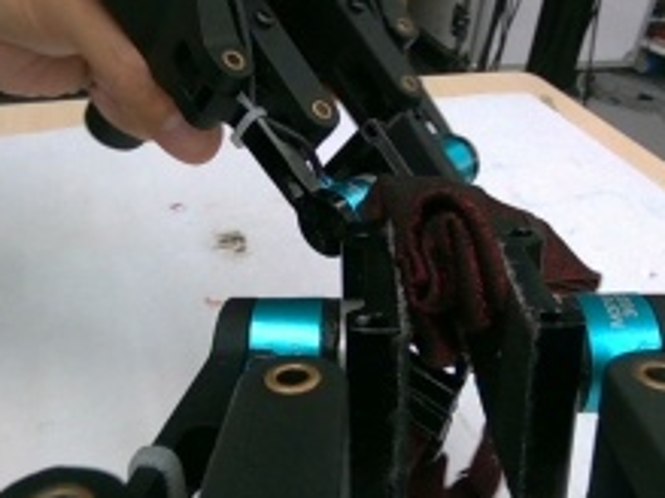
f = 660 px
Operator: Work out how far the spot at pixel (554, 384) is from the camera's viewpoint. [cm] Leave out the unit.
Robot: 7.9
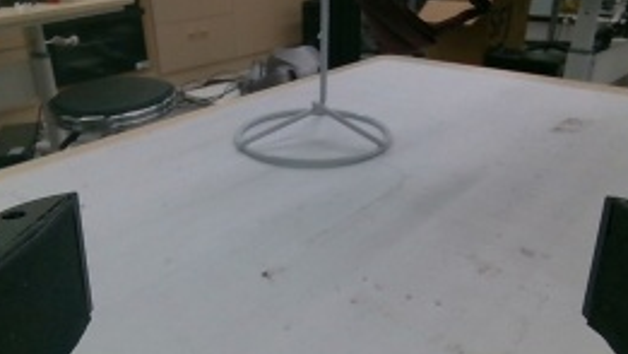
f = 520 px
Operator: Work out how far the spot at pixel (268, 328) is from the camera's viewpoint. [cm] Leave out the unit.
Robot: 24.0
